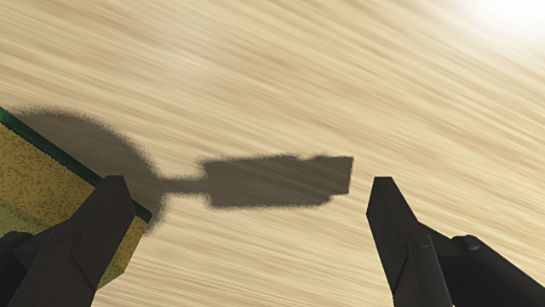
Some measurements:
Q: Check which is nearer my gripper tips — the sponge or the spot at pixel x=132, y=119.
A. the sponge
B. the spot at pixel x=132, y=119
A: B
Q: Where does the spot at pixel x=61, y=101 sit, left or right, with respect to the gripper?
A. left
B. right
A: A
Q: Project the fingertip-to-spot at pixel x=61, y=101 vector onto the approach axis: how long is it? (Unit: centimetres)
A: 1.7 cm.
Q: Check the distance from my fingertips to the spot at pixel x=367, y=42.
A. 7.6 cm
B. 14.1 cm
A: A
